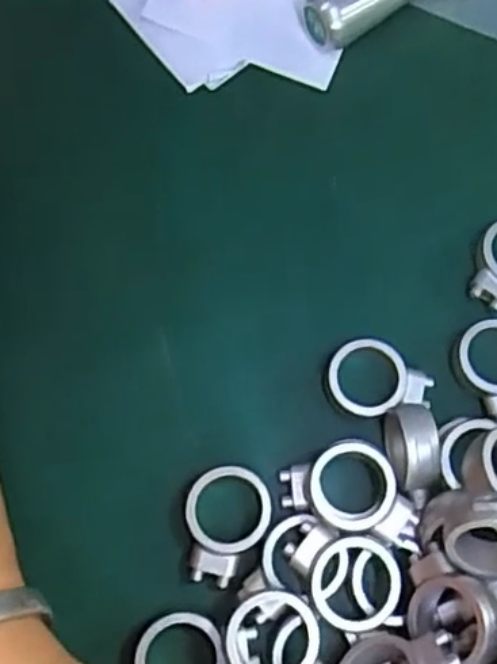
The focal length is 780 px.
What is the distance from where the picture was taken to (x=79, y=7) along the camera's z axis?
307 millimetres

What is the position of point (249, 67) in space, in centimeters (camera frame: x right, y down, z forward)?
(0.1, -9.9, 29.1)

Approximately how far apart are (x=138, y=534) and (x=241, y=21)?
187mm

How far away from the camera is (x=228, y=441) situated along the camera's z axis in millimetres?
247

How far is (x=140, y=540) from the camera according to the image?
23.6cm

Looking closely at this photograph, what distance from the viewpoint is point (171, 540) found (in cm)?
23.7

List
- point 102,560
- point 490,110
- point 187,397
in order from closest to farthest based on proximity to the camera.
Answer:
1. point 102,560
2. point 187,397
3. point 490,110

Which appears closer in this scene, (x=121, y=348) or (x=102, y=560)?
(x=102, y=560)

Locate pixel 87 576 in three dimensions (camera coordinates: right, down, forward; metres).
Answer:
(-0.045, 0.070, 0.230)

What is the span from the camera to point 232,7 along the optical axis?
0.969 feet

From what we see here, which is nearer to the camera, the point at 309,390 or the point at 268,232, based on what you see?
the point at 309,390

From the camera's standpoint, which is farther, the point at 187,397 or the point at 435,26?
the point at 435,26

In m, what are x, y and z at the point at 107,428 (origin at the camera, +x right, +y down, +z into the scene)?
(-0.043, 0.030, 0.251)

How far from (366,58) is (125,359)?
5.68 inches

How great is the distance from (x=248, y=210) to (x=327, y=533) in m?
0.119

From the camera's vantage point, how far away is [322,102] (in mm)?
290

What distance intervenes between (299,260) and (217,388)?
5.7 cm

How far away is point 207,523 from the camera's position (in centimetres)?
23.5

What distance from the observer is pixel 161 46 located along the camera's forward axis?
297 mm

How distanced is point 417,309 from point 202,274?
76 mm

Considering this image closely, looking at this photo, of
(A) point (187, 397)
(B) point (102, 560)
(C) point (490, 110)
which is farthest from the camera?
(C) point (490, 110)

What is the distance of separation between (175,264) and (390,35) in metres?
0.121

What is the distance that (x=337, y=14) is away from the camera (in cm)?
28.0
